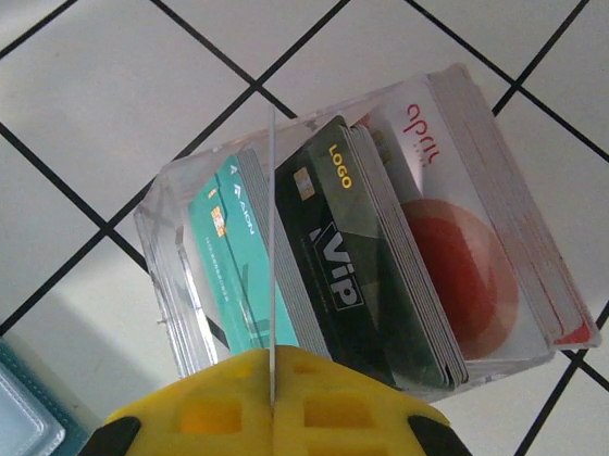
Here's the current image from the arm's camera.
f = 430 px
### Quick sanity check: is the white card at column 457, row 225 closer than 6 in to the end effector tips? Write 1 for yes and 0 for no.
1

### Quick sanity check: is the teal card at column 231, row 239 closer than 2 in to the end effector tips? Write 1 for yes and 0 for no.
0

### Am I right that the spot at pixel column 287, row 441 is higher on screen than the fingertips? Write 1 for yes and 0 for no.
0

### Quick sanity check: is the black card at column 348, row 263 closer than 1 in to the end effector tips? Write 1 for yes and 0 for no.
0

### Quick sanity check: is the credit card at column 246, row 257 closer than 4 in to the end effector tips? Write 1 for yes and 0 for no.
1

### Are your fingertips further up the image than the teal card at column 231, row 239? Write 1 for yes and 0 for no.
0

